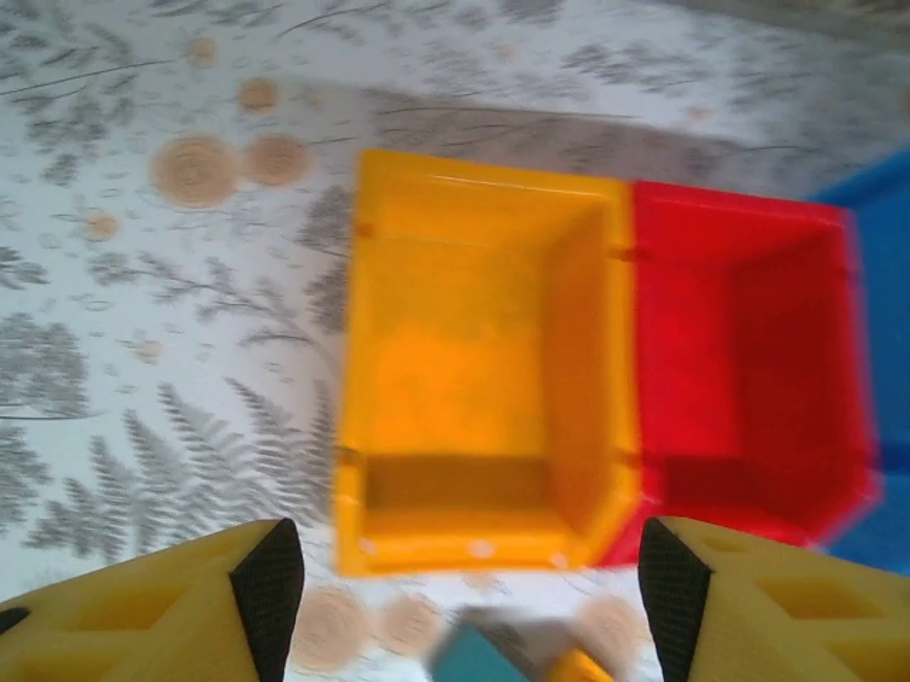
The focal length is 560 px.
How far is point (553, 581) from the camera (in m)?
0.293
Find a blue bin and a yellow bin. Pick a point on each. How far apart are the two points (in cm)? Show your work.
Blue bin: at (876, 192), depth ~ 28.1 cm
Yellow bin: at (488, 432), depth ~ 29.5 cm
Offset in the image plane ~ 23.5 cm
Depth offset = 29.5 - 28.1 = 1.4 cm
Distance = sqrt(offset in the image plane**2 + depth offset**2) = sqrt(23.5**2 + 1.4**2) = 23.5 cm
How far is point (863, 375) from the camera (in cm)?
27.9
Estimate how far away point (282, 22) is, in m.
0.307
